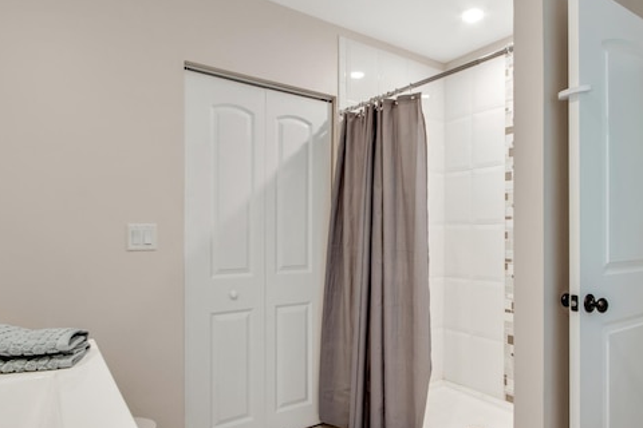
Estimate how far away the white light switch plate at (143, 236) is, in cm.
189.5
